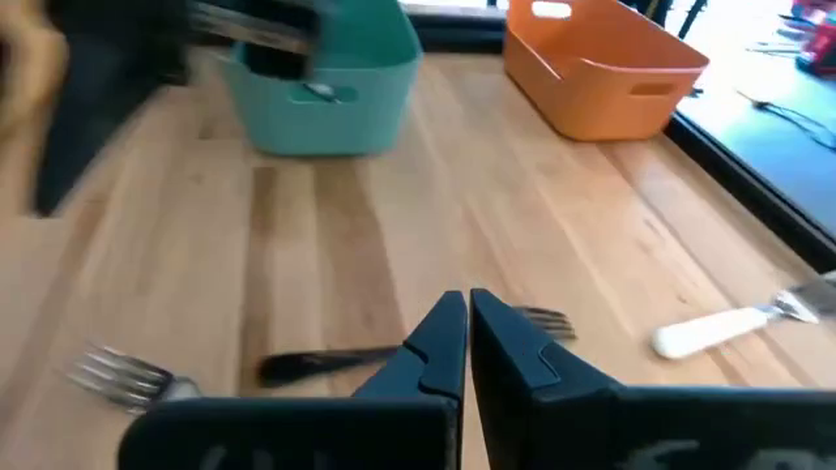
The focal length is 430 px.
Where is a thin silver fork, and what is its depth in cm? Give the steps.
Position in the image: (109, 372)
Opposite edges: (124, 408), (142, 361)
Span in the image = sqrt((142 - 124)**2 + (408 - 361)**2) = 50 px
Real span ~ 2.2 cm
Distance from the camera = focal length * real span / span in the image = 430 * 2.2 / 50 = 18.9 cm
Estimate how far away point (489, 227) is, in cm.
30.8
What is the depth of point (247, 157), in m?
0.330
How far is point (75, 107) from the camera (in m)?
0.131
